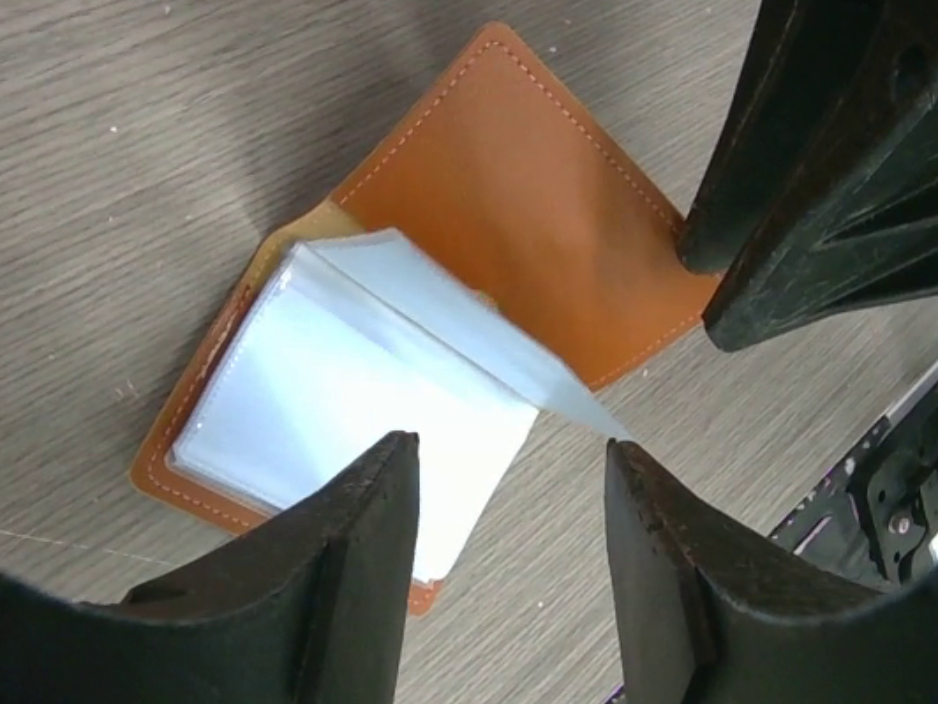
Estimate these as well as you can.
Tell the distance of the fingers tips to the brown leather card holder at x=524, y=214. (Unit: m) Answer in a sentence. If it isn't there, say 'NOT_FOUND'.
Right now, the brown leather card holder at x=524, y=214 is 0.071 metres from the gripper tips.

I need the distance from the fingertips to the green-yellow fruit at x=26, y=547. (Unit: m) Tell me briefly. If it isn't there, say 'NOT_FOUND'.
NOT_FOUND

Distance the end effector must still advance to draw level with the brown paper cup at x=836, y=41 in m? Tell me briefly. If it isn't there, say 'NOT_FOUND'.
NOT_FOUND

